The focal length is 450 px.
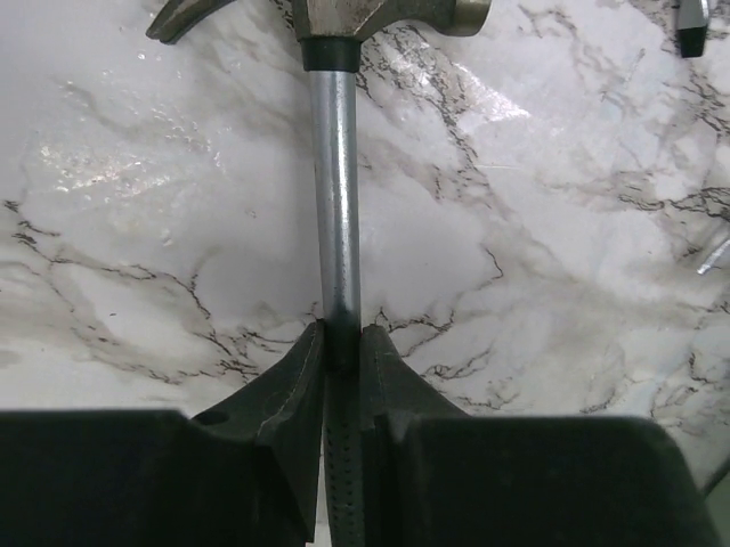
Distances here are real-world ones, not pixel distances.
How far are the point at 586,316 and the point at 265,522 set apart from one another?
16.5cm

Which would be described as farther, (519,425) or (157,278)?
(157,278)

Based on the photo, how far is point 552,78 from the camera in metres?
0.14

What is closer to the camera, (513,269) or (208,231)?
(208,231)

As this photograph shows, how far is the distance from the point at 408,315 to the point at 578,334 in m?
0.08

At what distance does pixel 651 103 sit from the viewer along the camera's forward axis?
148 mm

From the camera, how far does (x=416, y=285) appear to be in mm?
163

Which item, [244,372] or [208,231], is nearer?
[208,231]

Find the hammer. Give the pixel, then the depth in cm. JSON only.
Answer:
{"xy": [335, 205], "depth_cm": 12.6}

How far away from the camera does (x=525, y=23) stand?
12.9 centimetres

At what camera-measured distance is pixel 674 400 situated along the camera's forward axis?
0.22m

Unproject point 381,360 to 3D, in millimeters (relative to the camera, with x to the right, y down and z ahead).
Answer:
(3, 19, 106)

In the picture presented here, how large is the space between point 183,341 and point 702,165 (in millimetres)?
198

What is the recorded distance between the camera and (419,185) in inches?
5.74

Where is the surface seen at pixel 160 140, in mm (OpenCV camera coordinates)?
(-59, -39, 125)

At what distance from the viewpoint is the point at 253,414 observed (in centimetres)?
7.5

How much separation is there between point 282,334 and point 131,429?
131 millimetres

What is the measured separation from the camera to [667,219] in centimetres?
17.1
